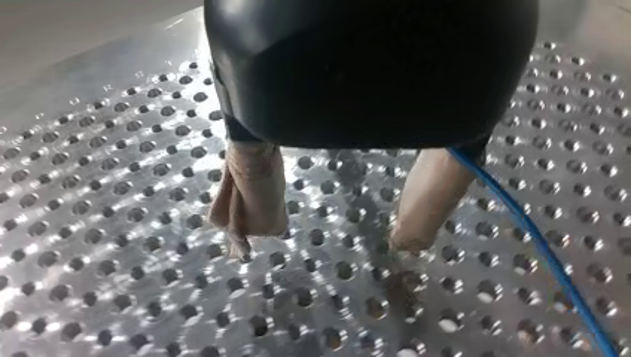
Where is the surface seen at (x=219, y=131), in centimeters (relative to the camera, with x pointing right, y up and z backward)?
(-5.4, 3.3, -24.3)

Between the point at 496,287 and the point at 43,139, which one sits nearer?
the point at 496,287

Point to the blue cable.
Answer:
(542,246)

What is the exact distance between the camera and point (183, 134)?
0.804 feet

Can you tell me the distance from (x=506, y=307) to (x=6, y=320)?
195 mm

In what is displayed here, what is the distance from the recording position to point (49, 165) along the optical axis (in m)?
0.233

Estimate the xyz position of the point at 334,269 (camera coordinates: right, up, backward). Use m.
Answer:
(0.006, -0.032, -0.186)

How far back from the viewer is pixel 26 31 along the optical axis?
1.044 feet

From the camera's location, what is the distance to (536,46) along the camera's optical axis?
0.275 m

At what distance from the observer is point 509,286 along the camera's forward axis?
0.178 metres

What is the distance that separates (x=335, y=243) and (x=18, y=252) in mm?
140

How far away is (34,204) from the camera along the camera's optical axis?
21.7cm

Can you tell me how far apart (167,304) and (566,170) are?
0.615 ft

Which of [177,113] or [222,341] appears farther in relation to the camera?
[177,113]

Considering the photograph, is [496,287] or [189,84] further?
[189,84]

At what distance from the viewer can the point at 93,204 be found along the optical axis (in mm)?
215

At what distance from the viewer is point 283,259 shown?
7.51 inches

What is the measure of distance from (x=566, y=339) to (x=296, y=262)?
0.343ft
